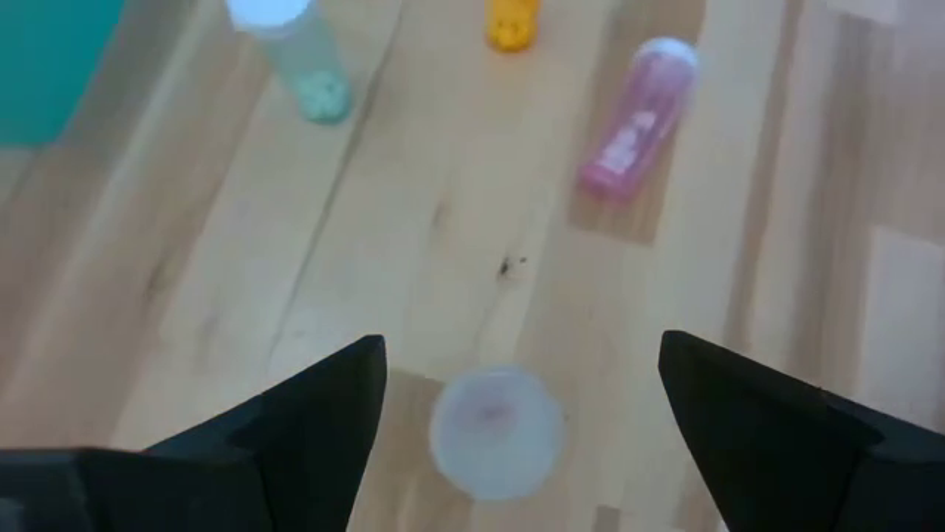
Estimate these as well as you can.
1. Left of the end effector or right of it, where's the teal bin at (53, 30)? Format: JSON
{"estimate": "left"}
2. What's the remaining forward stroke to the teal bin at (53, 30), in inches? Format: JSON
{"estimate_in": 4.1}
